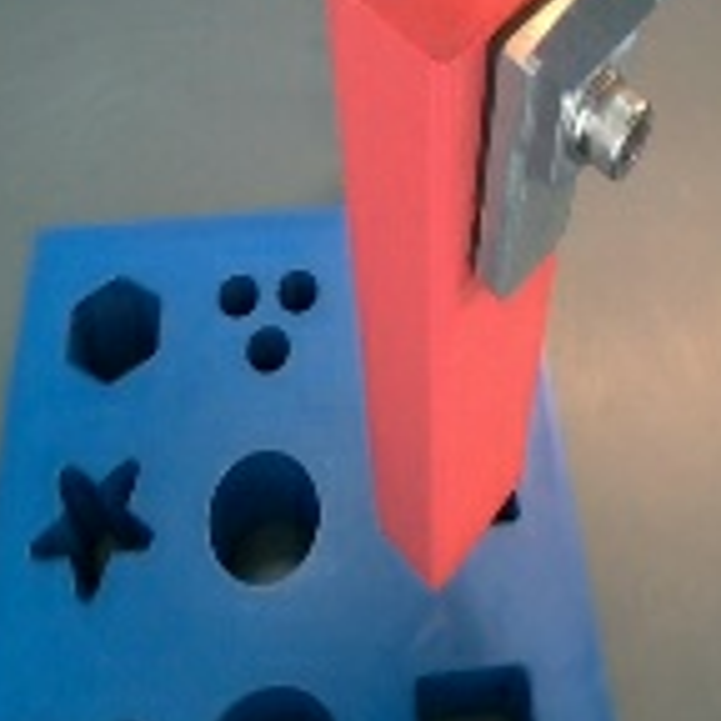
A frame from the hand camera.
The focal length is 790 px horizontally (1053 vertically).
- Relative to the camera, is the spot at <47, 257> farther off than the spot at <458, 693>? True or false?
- True
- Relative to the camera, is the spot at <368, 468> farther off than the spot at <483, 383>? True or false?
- True
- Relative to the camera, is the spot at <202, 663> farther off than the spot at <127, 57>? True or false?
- False
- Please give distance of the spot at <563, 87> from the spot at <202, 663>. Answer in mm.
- 219 millimetres
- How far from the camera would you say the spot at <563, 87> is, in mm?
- 117 millimetres
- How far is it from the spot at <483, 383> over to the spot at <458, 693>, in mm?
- 143 millimetres
